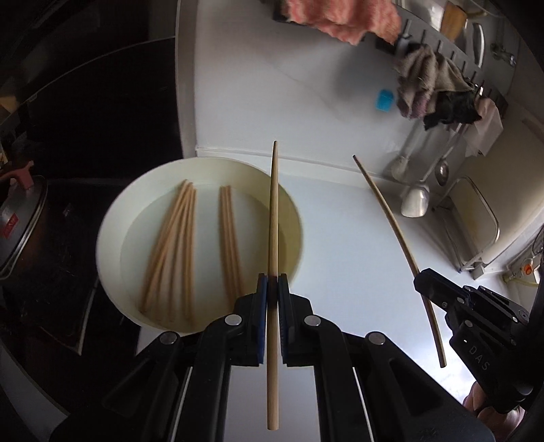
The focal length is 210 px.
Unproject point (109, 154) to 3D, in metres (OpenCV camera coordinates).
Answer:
(-0.345, -0.155, 0.325)

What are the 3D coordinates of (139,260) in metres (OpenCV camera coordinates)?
(-0.196, 0.049, 0.262)

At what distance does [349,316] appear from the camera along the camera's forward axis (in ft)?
0.93

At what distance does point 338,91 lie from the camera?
1.050 ft

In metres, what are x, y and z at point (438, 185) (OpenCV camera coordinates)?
(0.488, -0.121, 0.457)

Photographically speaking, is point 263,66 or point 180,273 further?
point 263,66

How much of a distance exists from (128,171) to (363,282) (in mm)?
517

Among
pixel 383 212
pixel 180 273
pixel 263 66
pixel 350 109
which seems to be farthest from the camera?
pixel 383 212

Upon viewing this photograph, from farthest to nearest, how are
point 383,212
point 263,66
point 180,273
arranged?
point 383,212, point 263,66, point 180,273

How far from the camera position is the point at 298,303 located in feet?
0.30

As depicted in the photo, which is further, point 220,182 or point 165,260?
point 220,182

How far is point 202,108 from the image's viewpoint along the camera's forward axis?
353 mm

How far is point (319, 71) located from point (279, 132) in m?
0.15

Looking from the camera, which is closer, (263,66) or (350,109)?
(263,66)

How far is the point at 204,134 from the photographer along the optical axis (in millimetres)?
402

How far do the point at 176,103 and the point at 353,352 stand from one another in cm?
36.8

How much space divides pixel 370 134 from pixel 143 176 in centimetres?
45.1

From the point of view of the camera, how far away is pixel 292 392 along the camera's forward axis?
0.21 meters

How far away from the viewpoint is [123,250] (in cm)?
26.5

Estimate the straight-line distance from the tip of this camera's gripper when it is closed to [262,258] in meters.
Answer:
0.17

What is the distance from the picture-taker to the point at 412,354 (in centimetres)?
24.4

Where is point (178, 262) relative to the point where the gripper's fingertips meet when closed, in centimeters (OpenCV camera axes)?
(-12.9, 1.5, 13.8)

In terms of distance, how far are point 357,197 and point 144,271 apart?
45.4cm

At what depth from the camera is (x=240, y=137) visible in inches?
16.18

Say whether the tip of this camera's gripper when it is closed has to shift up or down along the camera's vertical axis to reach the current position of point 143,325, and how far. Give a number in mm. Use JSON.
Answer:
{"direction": "down", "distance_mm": 65}

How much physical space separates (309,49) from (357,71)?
3.82 inches

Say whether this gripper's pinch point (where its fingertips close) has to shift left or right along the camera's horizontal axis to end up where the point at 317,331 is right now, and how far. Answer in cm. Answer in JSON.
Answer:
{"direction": "right", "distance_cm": 1.7}
